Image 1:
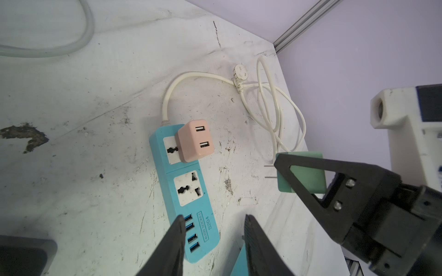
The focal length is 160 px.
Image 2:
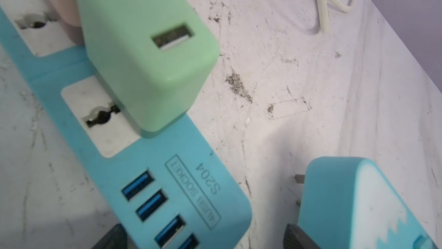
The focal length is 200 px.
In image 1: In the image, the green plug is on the right.
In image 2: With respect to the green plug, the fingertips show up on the right side of the frame.
